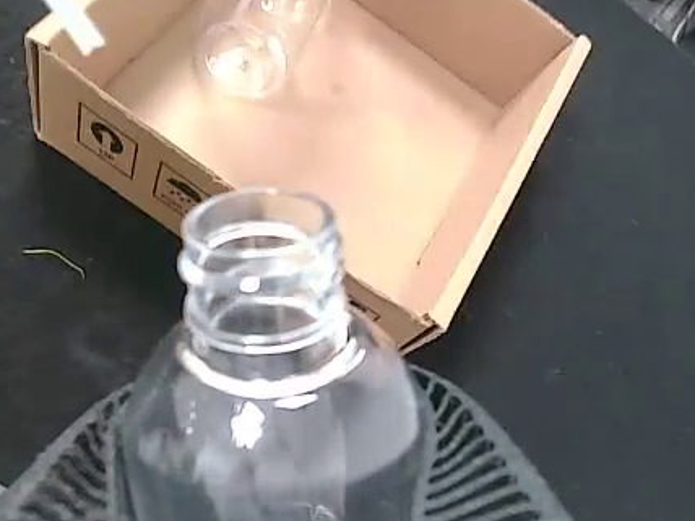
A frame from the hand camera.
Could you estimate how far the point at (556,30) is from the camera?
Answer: Roughly 331 millimeters.
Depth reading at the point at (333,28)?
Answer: Roughly 343 millimeters.
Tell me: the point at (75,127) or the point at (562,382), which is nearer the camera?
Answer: The point at (75,127).
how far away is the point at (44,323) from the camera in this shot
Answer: Roughly 239 millimeters.
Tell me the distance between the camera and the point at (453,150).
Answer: Roughly 341 millimeters.
